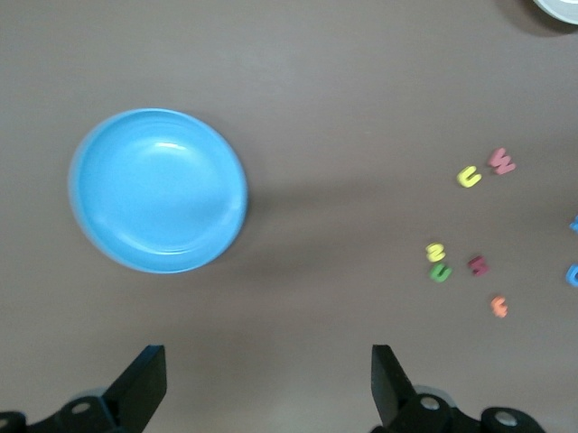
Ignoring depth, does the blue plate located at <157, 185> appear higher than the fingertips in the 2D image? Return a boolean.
true
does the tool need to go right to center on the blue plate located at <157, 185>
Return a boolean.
false
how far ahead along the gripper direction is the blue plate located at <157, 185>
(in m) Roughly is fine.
0.27
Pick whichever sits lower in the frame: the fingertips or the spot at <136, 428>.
the spot at <136, 428>
